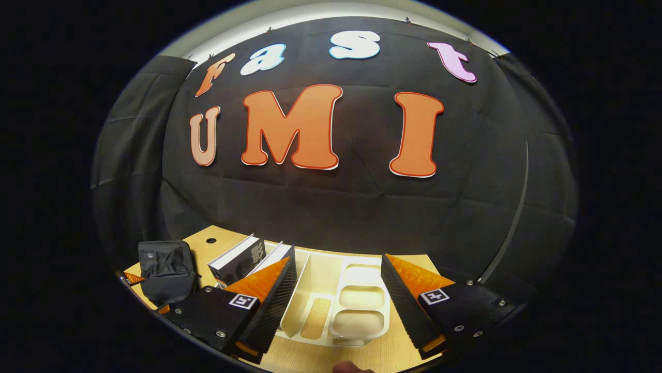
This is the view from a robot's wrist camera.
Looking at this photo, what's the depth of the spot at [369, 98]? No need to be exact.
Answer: 16 in.
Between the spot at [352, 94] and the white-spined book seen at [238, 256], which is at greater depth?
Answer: The spot at [352, 94].
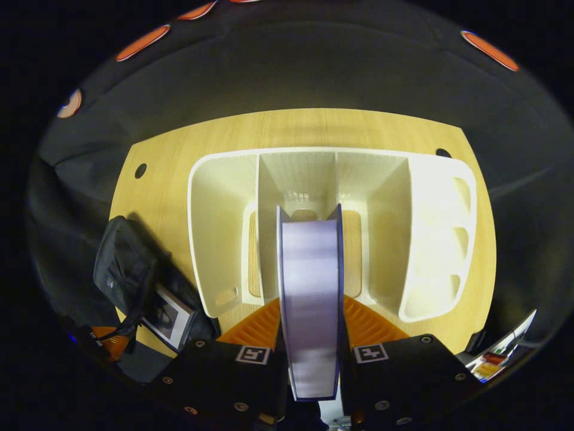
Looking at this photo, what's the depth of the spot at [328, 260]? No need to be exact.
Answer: 4 in.
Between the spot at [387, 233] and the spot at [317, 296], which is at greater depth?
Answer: The spot at [387, 233].
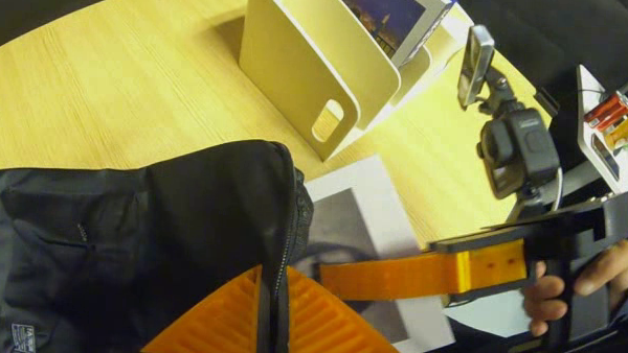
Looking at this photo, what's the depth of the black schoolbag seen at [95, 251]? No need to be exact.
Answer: 11 in.
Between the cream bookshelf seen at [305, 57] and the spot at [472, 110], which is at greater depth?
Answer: The spot at [472, 110].
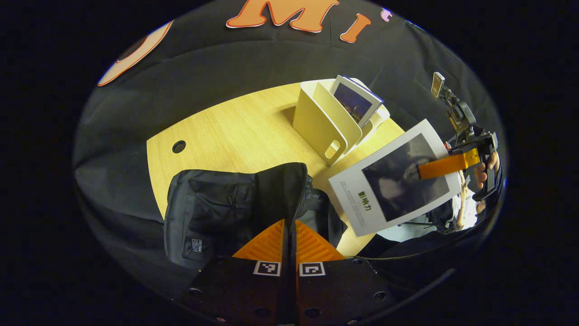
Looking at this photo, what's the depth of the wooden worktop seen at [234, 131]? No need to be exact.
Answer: 19 in.
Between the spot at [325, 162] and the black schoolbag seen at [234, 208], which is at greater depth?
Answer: The spot at [325, 162].
